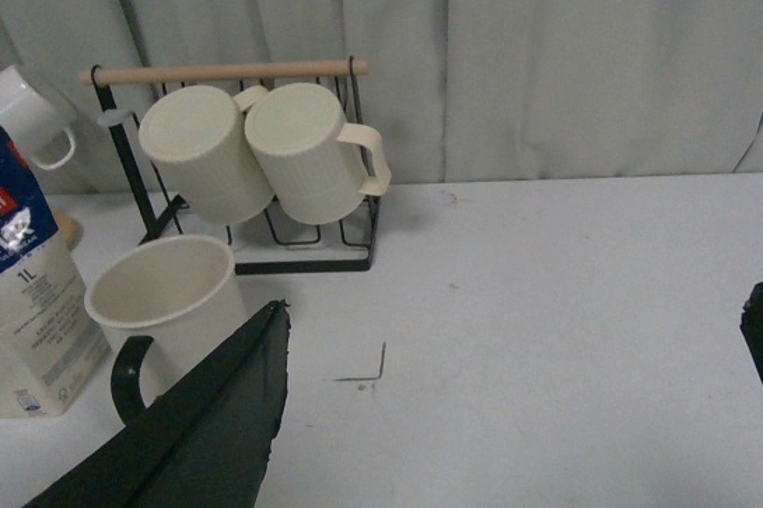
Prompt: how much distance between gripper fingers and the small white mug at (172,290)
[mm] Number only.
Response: 390

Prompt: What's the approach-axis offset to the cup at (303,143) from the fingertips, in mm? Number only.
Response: 291

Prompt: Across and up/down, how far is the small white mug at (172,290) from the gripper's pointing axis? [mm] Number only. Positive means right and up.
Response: (-217, -213)

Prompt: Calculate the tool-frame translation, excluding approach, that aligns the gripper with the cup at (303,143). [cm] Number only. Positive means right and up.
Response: (-11.6, -11.2)

